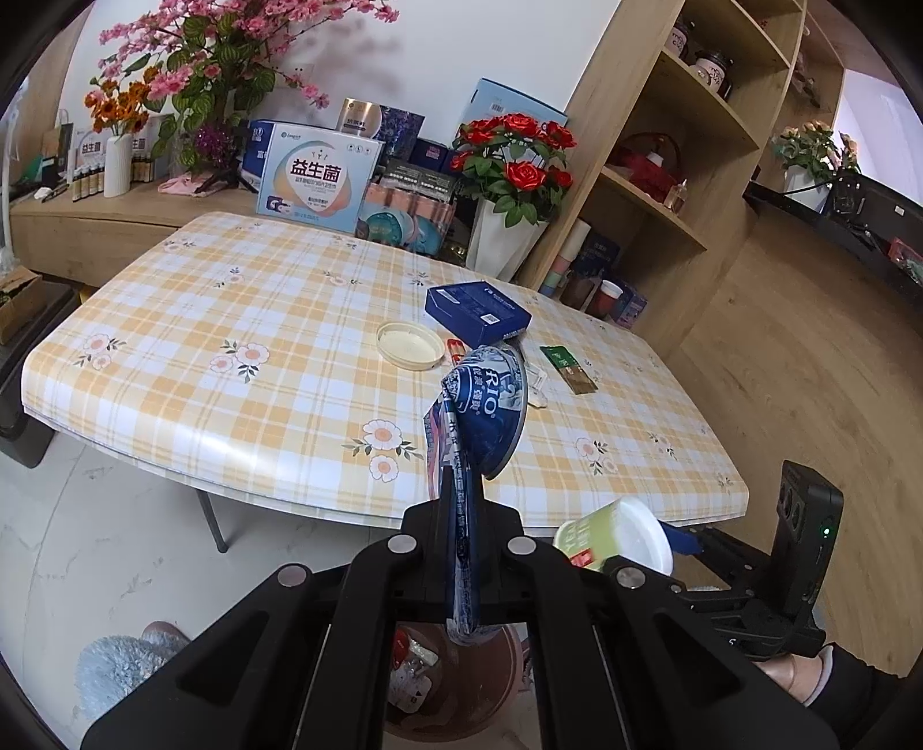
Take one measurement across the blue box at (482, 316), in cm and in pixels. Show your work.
True span ≈ 13.6 cm
Edge pixels: (442, 285), (510, 338)
Apparent span = √((510 - 442)² + (338 - 285)²) = 86 px
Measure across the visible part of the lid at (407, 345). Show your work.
True span ≈ 9.3 cm
Edge pixels: (375, 337), (444, 355)
Apparent span = √((444 - 375)² + (355 - 337)²) = 71 px
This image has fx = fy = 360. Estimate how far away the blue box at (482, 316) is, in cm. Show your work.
Distance = focal length · true span / apparent span = 360 · 13.6 / 86 = 56.9 cm
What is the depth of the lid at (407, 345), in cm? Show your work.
Distance = focal length · true span / apparent span = 360 · 9.3 / 71 = 47.2 cm
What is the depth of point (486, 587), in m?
0.067
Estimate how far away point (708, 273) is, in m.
0.803
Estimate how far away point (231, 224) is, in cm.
55.7
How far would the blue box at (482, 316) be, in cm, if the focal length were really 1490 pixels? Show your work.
Distance = focal length · true span / apparent span = 1490 · 13.6 / 86 = 235.6 cm
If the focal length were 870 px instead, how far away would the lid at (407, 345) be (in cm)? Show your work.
Distance = focal length · true span / apparent span = 870 · 9.3 / 71 = 114.0 cm
